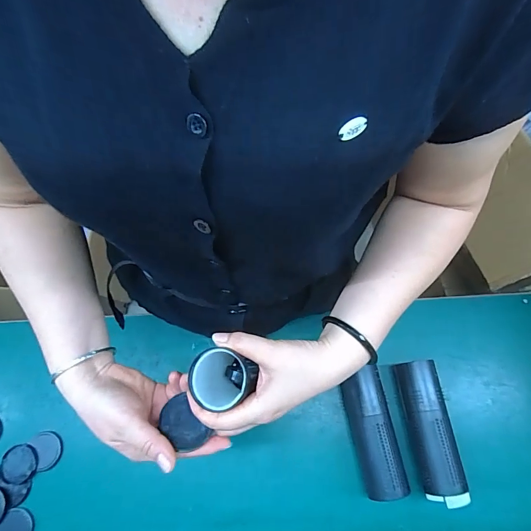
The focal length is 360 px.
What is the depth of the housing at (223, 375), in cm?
33.4
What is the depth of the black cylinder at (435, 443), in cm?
48.8
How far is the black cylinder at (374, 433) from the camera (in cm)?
49.2
